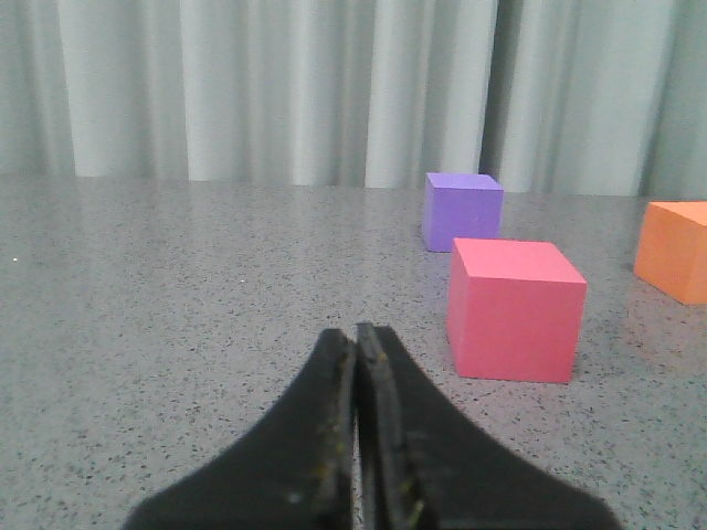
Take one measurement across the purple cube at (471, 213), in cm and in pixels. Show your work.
Real span ~ 6.7 cm
Edge pixels: (425, 211), (502, 215)
Span in the image = sqrt((502 - 425)**2 + (215 - 211)**2) = 77 px
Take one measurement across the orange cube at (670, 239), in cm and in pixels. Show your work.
Real span ~ 7.2 cm
Edge pixels: (670, 202), (670, 295)
Span in the image = 295 - 202 = 93 px
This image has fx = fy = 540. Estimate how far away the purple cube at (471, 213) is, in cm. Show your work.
Distance = focal length * real span / span in the image = 540 * 6.7 / 77 = 47.0 cm
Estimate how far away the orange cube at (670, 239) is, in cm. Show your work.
Distance = focal length * real span / span in the image = 540 * 7.2 / 93 = 41.8 cm
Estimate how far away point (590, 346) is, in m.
0.34
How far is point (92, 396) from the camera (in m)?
0.27
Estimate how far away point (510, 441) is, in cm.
25.1
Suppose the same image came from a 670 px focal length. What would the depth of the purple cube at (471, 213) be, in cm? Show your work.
Distance = focal length * real span / span in the image = 670 * 6.7 / 77 = 58.3 cm
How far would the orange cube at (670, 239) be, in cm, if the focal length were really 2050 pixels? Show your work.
Distance = focal length * real span / span in the image = 2050 * 7.2 / 93 = 158.7 cm
